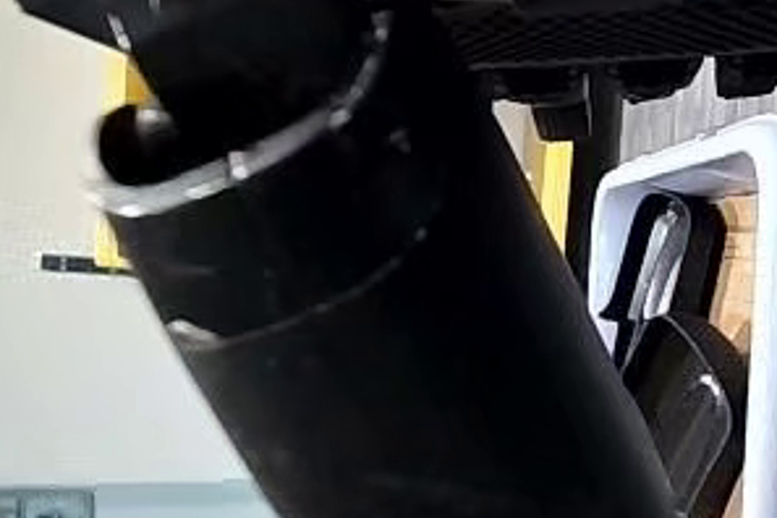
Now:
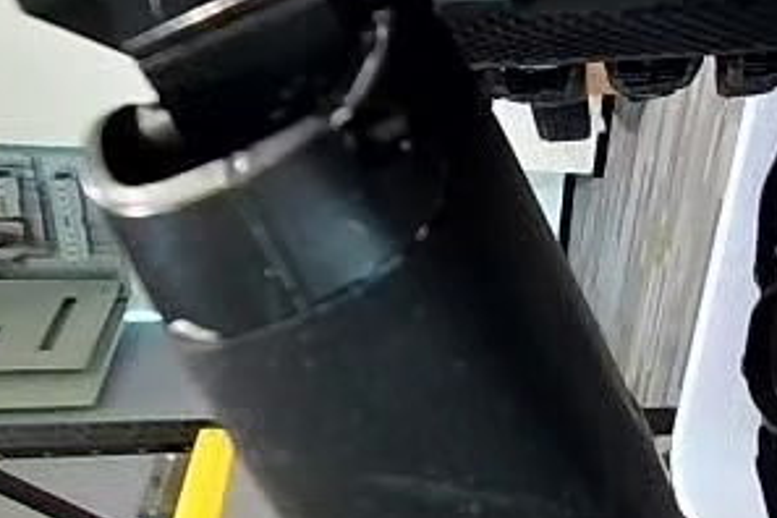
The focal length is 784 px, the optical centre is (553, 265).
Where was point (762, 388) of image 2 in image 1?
out of view
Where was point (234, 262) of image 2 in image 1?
on the gripper
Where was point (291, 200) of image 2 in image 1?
on the gripper
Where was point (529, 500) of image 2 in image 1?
on the gripper
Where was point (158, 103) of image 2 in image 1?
on the gripper
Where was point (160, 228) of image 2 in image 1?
on the gripper
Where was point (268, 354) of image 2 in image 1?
on the gripper
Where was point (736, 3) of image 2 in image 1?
on the gripper
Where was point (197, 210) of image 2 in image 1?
on the gripper
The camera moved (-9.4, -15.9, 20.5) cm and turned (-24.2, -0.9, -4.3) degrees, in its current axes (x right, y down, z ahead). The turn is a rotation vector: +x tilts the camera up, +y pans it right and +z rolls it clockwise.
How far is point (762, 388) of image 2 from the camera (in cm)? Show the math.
Same point in image 1: out of view, so can't triangulate
Estimated depth ~ 58.2 cm
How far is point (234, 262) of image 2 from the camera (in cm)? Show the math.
Same point in image 1: it moves with the camera, so can't triangulate
Estimated depth ~ 5.7 cm
